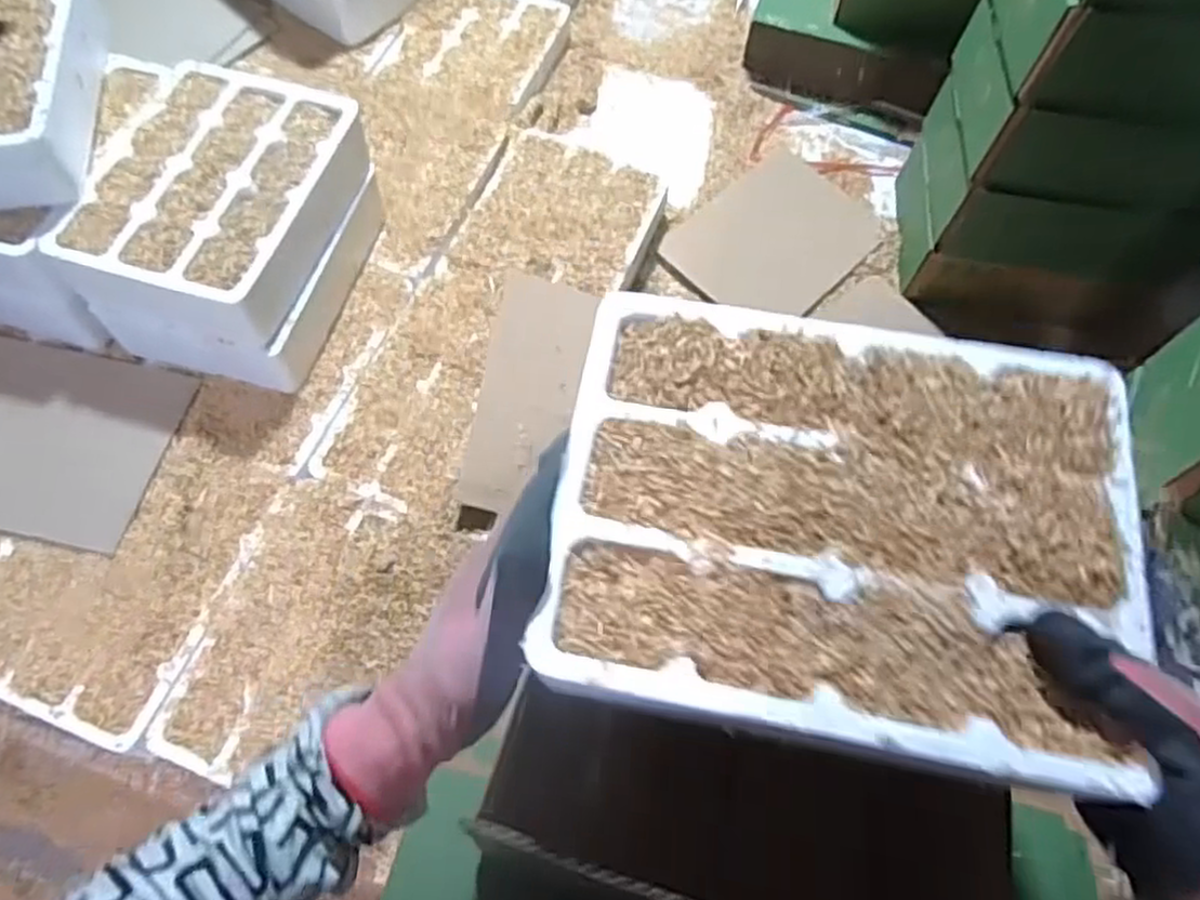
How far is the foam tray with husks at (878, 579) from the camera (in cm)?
33.7
